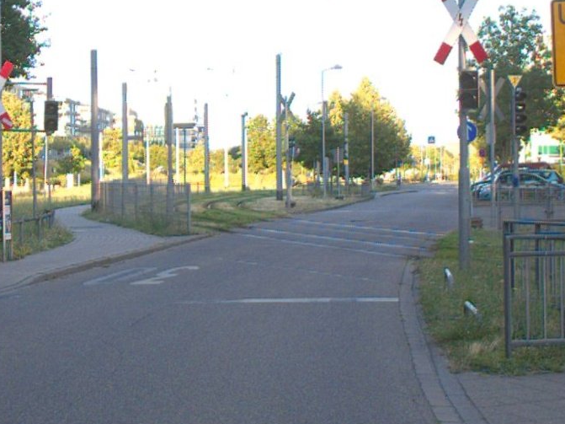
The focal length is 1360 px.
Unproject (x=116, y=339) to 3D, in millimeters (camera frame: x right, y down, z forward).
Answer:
(-1715, 1253, 13992)

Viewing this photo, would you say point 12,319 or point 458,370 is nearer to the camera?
point 458,370

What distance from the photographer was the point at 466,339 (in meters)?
12.6

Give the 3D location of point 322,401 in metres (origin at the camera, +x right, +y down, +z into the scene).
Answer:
(0.28, 1.29, 9.90)

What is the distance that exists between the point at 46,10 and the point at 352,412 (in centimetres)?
4036

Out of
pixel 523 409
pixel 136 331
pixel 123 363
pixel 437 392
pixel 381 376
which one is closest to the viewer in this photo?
pixel 523 409

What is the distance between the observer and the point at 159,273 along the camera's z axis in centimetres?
2464

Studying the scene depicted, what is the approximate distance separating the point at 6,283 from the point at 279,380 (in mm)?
11748

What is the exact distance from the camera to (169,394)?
10.2 meters

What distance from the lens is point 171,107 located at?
130ft

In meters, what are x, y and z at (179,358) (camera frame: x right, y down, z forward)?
(-0.94, 1.28, 12.42)

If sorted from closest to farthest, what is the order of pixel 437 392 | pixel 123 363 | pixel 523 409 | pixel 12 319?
pixel 523 409 < pixel 437 392 < pixel 123 363 < pixel 12 319

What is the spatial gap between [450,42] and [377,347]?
858 centimetres

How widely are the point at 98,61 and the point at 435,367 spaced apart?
146 feet

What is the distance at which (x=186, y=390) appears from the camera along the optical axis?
10462mm

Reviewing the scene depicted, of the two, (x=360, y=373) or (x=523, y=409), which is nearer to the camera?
(x=523, y=409)

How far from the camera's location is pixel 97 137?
54883 mm

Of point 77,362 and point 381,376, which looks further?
point 77,362

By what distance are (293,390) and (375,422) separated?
1463mm

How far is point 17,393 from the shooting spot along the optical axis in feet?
33.9

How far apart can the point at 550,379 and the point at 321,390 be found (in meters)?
1.86

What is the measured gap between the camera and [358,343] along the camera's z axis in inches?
532

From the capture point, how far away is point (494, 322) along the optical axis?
554 inches
